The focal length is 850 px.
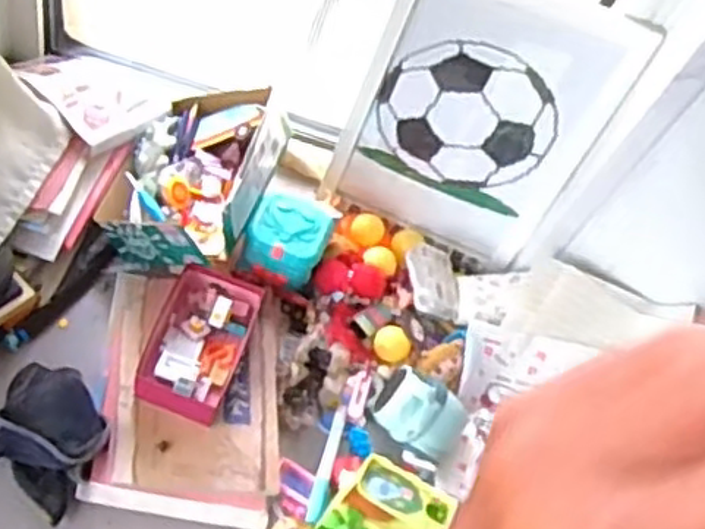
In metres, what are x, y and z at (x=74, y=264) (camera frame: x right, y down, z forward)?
(-0.308, 0.000, 0.904)

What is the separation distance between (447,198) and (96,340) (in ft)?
1.425

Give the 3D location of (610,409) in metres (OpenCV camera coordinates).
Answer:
(0.057, 0.034, 0.221)

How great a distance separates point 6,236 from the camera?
83.0 cm

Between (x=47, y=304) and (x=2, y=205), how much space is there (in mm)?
119

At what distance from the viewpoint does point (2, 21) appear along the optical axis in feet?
3.142

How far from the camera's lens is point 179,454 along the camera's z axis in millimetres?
811

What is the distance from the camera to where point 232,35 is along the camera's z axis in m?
2.454

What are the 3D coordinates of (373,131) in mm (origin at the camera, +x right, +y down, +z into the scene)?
(17, -151, 988)

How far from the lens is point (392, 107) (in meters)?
0.950

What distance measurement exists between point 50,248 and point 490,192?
0.484m

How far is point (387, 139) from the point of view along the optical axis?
3.216 feet

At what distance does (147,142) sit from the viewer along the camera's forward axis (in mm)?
962

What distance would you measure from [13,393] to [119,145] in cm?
31.1

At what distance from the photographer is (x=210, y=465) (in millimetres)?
814

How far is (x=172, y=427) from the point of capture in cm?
82.5

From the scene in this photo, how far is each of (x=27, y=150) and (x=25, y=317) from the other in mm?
182

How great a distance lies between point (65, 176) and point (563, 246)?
1.751ft
